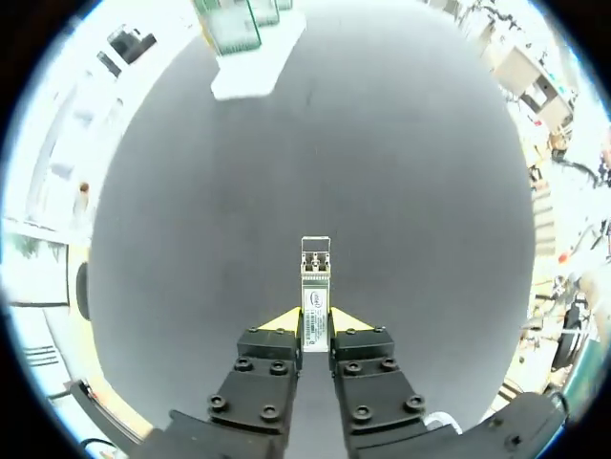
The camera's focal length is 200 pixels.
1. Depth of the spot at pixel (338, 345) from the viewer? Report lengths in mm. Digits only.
73
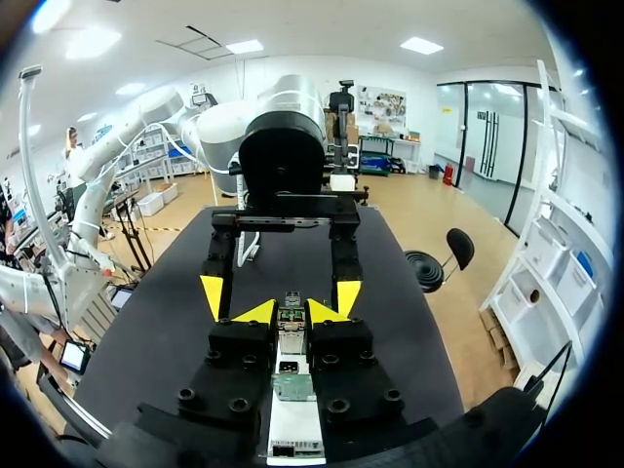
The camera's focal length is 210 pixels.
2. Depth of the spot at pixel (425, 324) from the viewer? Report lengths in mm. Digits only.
304
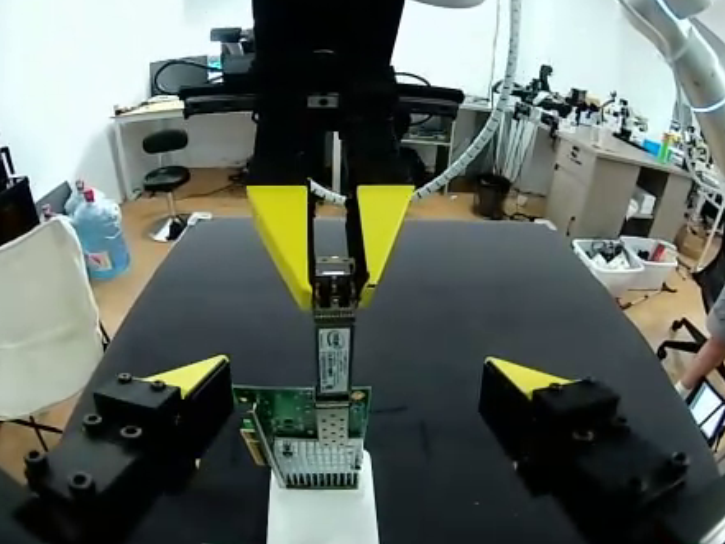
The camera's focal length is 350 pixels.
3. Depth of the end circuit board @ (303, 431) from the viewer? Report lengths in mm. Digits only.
167
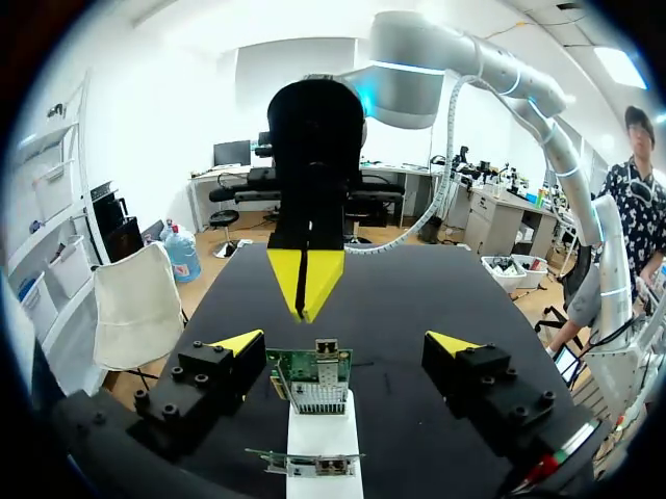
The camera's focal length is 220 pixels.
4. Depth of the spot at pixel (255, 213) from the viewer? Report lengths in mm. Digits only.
2914
